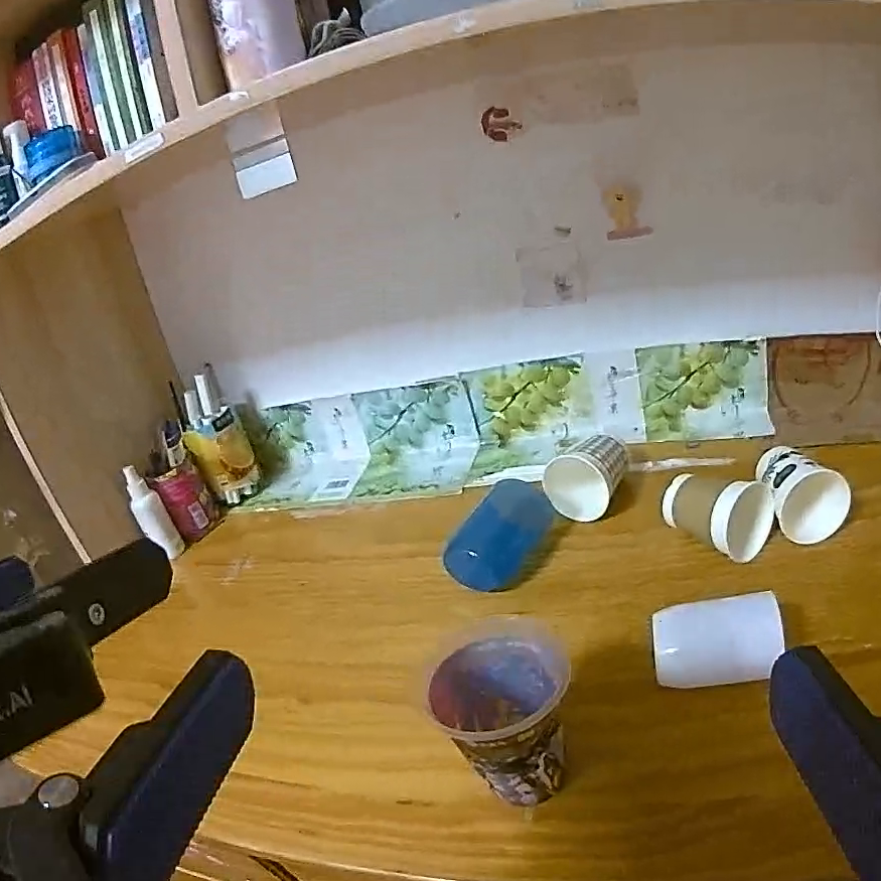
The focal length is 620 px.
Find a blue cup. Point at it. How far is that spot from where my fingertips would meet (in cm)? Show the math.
Where the fingertips would meet: pixel (519, 642), depth ≈ 12.9 cm
Blue cup: pixel (500, 539), depth ≈ 55.3 cm
Forward = object depth - fingertip depth = 55.3 - 12.9 = 42.4 cm
Right of the fingertips ≈ -1.3 cm
Down from the fingertips ≈ 2.4 cm
Distance = √(forward² + right² + down²) = √(42.4² + (-1.3)² + 2.4²) = 42.5 cm
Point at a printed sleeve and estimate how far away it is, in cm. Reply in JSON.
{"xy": [502, 705], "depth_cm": 39.0}
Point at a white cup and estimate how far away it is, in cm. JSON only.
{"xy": [719, 636], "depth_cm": 39.7}
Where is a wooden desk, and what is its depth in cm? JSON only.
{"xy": [723, 794], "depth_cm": 34.2}
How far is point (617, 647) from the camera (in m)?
0.473
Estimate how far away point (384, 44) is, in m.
0.304
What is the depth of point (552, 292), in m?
0.685
